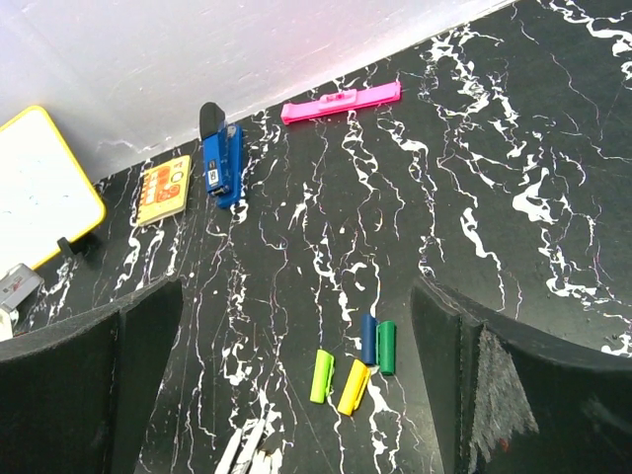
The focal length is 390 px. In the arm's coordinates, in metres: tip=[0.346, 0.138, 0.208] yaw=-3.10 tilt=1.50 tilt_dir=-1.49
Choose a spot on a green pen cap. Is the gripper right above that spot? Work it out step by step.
Green pen cap: pixel (387, 330)
Going straight down, the gripper lands at: (411, 394)
Error right in the picture ≈ -0.009 m
Error up in the picture ≈ 0.048 m
Picture right, in the arm's axes = (cos(yaw), sin(yaw)) = (cos(-3.10), sin(-3.10)) = (-0.999, -0.042)
Picture up, in the arm's axes = (-sin(yaw), cos(yaw)) = (0.042, -0.999)
Move = error right × picture right + error up × picture up = -0.009 × (-0.999, -0.042) + 0.048 × (0.042, -0.999) = (0.011, -0.048) m
New position = tip + move = (0.346, 0.138) + (0.011, -0.048) = (0.357, 0.090) m
Length of the move = √(0.011² + (-0.048)²) = 0.049 m
Lined up (within 0.02 m)? 0.049 ≥ 0.02, so no
